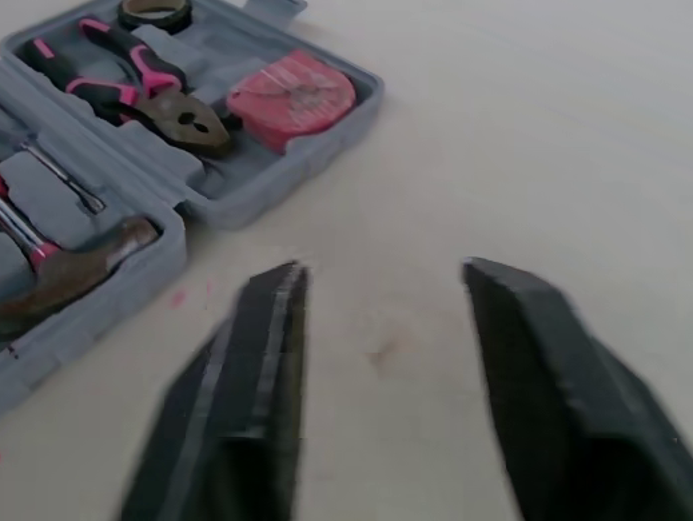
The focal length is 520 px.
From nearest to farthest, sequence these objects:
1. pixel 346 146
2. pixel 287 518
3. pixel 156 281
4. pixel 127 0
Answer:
pixel 287 518 → pixel 156 281 → pixel 346 146 → pixel 127 0

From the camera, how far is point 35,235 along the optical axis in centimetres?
20.6

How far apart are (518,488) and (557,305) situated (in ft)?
0.09

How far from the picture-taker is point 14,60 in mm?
277

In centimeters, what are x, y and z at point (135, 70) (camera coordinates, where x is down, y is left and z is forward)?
(-10.5, 11.7, 28.3)

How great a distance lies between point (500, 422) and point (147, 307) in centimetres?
16.2

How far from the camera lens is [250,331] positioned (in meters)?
0.07

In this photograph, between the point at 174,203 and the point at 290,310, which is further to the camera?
the point at 174,203

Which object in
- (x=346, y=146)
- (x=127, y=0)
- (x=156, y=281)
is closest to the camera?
(x=156, y=281)

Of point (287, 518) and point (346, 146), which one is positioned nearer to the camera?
point (287, 518)

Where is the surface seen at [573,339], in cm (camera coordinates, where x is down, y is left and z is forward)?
(1.0, -2.9, 6.7)

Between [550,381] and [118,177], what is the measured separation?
20.9 cm

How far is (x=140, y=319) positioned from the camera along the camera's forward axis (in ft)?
0.67

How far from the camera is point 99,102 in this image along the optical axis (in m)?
0.26

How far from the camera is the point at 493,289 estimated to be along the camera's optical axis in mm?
83

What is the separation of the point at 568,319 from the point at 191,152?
0.686 feet

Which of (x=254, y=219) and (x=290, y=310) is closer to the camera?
(x=290, y=310)

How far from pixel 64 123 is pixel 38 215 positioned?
5.8cm

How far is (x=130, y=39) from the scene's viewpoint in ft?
0.96

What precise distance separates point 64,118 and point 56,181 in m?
0.04

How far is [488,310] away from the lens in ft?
0.28

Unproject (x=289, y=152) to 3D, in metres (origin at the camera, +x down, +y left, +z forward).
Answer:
(-0.049, 0.026, 0.237)

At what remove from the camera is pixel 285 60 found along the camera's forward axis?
0.905 ft
